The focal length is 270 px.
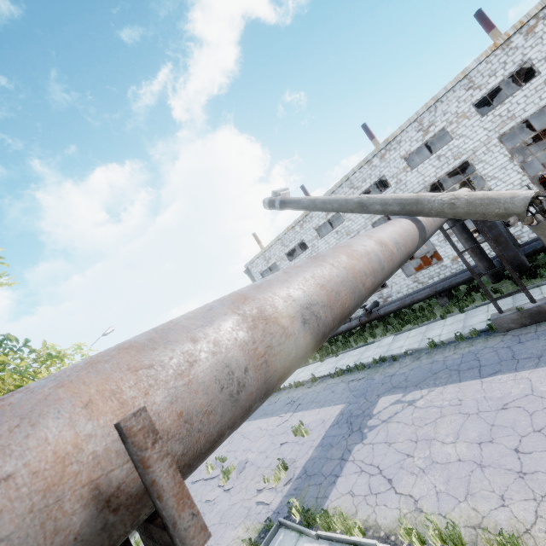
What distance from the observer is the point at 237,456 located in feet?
43.8

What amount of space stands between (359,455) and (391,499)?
2.08 meters

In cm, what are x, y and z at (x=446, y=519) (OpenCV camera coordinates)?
(336, 477, 528)

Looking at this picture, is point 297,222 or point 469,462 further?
point 297,222

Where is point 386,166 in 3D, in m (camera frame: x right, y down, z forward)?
(8.46, -7.89, 20.28)

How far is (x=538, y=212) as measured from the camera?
3301 millimetres

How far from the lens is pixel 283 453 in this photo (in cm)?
1113

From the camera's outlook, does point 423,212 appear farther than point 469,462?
No

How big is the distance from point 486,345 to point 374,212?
9.28 m

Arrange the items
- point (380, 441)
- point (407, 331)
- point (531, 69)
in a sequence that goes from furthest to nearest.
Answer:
1. point (531, 69)
2. point (407, 331)
3. point (380, 441)

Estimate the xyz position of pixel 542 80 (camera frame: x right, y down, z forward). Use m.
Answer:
(14.38, -10.28, 14.59)

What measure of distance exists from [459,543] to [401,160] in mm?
20485

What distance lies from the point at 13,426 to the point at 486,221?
50.1 ft

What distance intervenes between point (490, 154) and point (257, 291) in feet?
70.4

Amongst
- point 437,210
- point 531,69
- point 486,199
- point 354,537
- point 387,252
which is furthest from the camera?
point 531,69

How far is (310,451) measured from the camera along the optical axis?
400 inches

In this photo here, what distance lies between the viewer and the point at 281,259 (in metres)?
28.8

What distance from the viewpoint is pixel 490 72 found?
15688 mm

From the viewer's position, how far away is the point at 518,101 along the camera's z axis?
603 inches

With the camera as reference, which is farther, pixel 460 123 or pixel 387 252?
pixel 460 123

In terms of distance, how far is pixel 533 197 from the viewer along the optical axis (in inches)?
126

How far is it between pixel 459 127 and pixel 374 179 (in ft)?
19.0

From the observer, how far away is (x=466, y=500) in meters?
5.41
